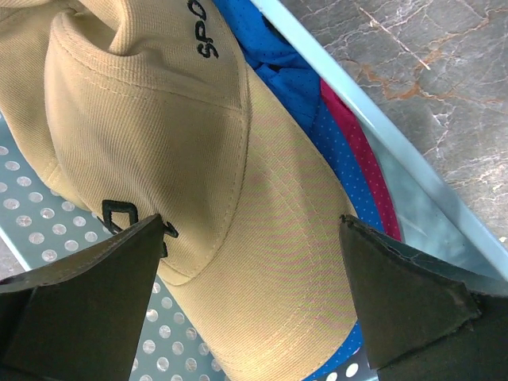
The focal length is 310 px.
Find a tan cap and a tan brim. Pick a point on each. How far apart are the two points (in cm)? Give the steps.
Tan cap: at (228, 171), depth ≈ 14.3 cm
Tan brim: at (271, 307), depth ≈ 15.6 cm
Offset in the image plane ≈ 7.1 cm
Depth offset = 15.6 - 14.3 = 1.3 cm
Total distance = √(offset in the image plane² + depth offset²) = √(7.1² + 1.3²) = 7.2 cm
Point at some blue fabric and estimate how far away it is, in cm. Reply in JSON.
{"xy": [294, 81], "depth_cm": 14.5}
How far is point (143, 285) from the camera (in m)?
0.123
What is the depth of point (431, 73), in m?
0.149
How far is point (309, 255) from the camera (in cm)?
14.8
